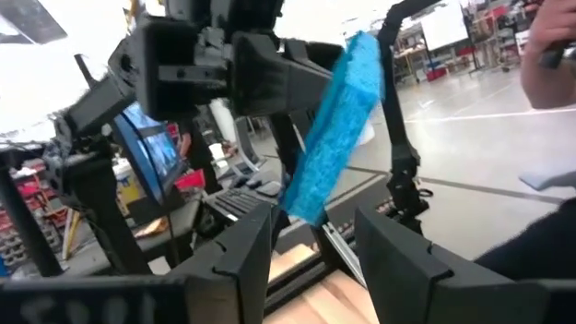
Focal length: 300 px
How far away does the spot at (x=239, y=243) sit from the point where this was shot? In centimeters, please. Digits only.
Answer: 7.4
Need depth of the spot at (x=291, y=283) from the camera. In centimeters, please. Digits only.
Answer: 61.2
Checking: how far is the spot at (x=252, y=274) from my camera right now? In centimeters, please. Digits only.
Answer: 7.5
Let me know the depth of the spot at (x=107, y=190). In centimeters, please. Digits only.
Answer: 47.6
Give the 3D distance separating the spot at (x=239, y=243) and the spot at (x=205, y=258). In centimeters, please. Digits only.
Answer: 1.0
Can you tell me which is farther away, the spot at (x=205, y=258) or the spot at (x=144, y=314)?
Answer: spot at (x=205, y=258)
